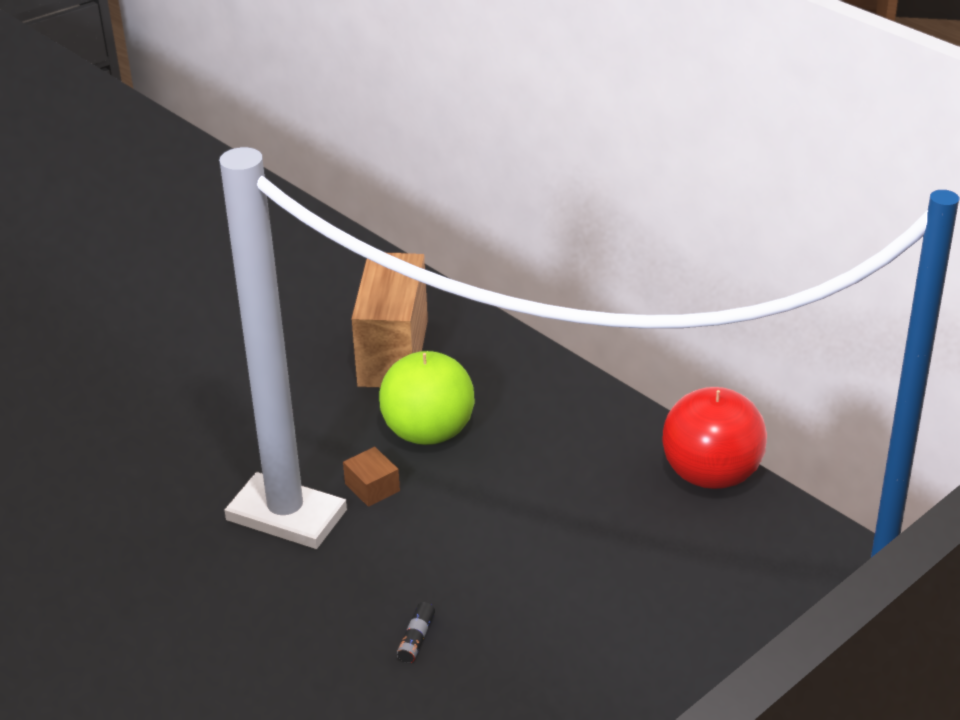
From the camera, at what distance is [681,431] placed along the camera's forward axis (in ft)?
4.488

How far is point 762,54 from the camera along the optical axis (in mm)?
1711

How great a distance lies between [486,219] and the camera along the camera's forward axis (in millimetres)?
2189

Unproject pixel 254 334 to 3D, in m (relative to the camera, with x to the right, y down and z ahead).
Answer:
(-0.166, -0.019, 1.259)

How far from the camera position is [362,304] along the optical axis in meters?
1.493

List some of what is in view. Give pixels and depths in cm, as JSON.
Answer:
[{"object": "block", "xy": [387, 319], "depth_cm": 147.4}]

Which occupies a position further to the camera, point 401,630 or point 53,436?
point 53,436

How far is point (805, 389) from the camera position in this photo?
188.5 cm

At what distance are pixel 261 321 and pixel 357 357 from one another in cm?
25.7

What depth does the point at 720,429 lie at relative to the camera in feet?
4.447

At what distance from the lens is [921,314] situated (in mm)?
1007

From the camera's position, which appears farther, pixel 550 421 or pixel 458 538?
pixel 550 421

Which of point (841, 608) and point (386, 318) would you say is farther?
point (386, 318)

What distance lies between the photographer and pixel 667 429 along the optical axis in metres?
1.385

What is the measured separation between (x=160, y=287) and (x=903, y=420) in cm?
82.9

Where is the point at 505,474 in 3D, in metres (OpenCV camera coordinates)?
(0.021, 0.095, 1.425)

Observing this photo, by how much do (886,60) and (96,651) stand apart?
35.11 inches

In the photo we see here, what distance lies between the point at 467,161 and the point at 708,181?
412mm
